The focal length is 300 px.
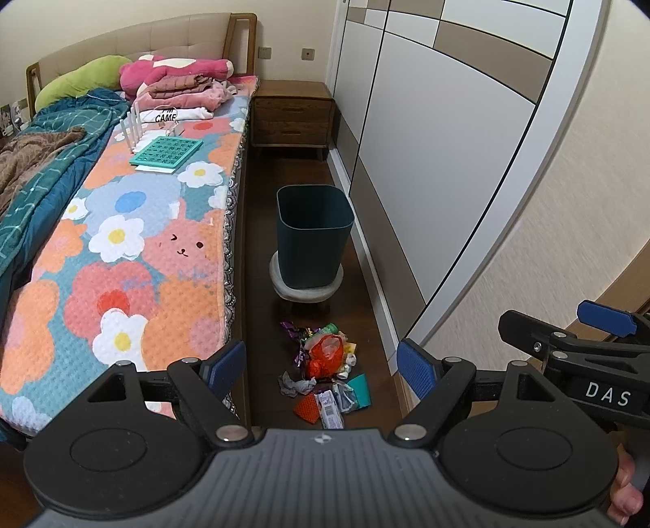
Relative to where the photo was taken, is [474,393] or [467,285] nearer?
[474,393]

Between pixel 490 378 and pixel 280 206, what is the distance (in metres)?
0.856

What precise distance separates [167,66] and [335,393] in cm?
169.0

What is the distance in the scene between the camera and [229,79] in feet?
4.881

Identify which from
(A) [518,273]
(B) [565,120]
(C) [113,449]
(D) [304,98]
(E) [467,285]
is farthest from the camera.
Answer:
(D) [304,98]

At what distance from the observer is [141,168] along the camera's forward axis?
0.857m

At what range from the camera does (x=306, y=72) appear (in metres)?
1.694

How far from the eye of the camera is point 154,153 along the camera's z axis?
0.901 m

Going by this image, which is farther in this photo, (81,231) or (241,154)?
(241,154)

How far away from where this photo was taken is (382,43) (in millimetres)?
911

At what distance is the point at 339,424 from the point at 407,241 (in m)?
0.590

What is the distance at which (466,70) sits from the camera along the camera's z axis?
19.77 inches

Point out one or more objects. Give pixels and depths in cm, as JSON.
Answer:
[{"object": "dark teal wastebasket", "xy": [314, 233], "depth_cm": 82.7}, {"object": "bed", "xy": [141, 243], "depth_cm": 65.8}, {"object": "dark floor", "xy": [265, 243], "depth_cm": 133.7}]

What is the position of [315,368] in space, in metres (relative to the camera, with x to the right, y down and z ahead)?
(-0.027, 0.303, 0.933)

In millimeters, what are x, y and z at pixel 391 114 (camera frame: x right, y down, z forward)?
(231, -544, 935)

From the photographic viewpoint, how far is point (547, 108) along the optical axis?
327mm

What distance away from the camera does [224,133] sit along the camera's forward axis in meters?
1.079

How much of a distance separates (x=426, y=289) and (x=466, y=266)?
0.205m
